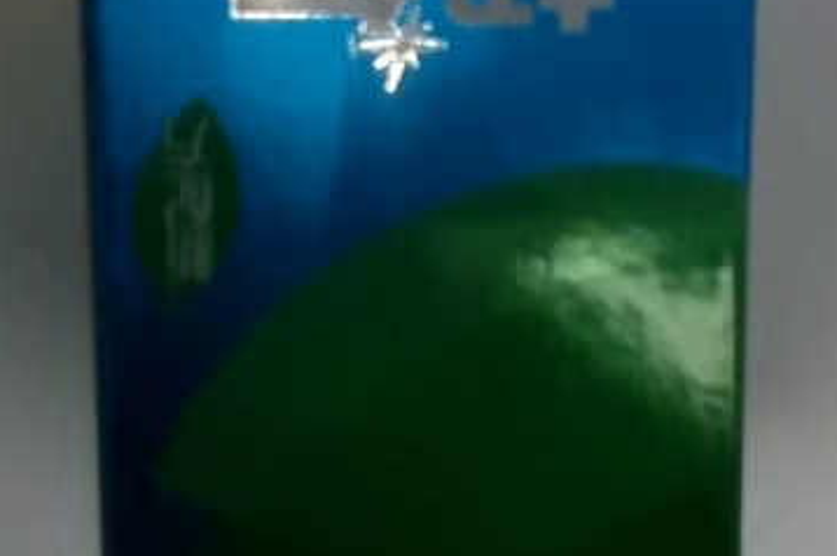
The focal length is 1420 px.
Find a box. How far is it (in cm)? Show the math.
Location: (422, 402)
Opposite edges: (99, 378), (742, 378)
Span in pixels = 742 - 99 = 643 px
Actual span ≈ 5.2 cm
Distance = focal length * actual span / span in pixels = 1420 * 5.2 / 643 = 11.5 cm
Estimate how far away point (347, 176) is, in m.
0.112
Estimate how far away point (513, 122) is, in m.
0.111
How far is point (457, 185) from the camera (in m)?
0.112
